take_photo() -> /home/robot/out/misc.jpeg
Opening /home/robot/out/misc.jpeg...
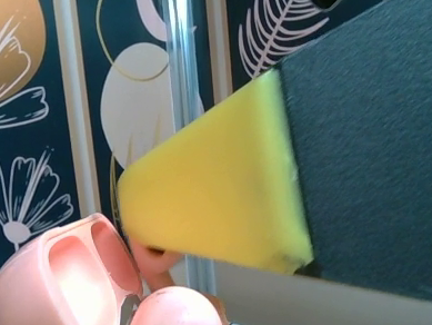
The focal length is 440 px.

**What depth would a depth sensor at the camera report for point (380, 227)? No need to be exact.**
7 cm

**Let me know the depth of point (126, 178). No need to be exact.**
9 cm

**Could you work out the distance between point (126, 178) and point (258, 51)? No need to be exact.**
74 cm

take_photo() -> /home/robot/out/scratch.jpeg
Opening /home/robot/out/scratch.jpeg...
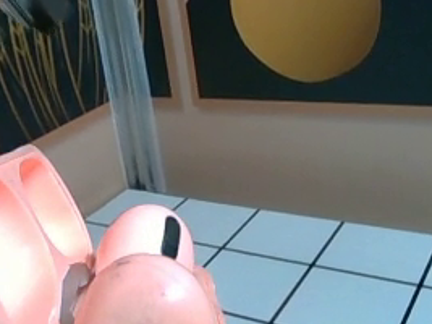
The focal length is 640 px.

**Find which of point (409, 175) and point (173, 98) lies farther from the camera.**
Point (173, 98)

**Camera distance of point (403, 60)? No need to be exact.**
70 cm

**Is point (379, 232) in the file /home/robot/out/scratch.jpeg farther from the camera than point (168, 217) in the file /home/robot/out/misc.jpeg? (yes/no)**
Yes

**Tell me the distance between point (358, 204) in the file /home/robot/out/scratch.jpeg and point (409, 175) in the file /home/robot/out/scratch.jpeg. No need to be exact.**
7 cm

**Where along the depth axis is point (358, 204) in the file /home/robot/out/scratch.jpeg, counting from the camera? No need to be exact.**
79 cm

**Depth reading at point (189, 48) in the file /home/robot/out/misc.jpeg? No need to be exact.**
87 cm

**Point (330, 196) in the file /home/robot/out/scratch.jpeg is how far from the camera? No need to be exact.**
80 cm

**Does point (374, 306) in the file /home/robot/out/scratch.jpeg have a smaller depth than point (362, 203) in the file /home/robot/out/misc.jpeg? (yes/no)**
No

